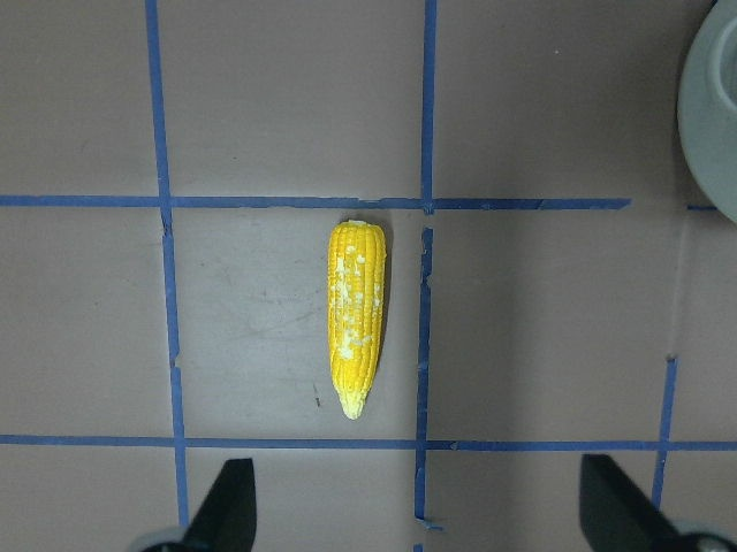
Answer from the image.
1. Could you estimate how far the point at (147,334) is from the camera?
Maybe 507 millimeters.
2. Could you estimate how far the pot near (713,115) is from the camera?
Maybe 432 millimeters.
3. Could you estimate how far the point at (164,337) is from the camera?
Maybe 508 millimeters.
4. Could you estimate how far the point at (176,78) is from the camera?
Maybe 463 millimeters.
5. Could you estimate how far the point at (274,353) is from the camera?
Maybe 511 millimeters.
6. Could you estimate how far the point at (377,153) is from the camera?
Maybe 474 millimeters.
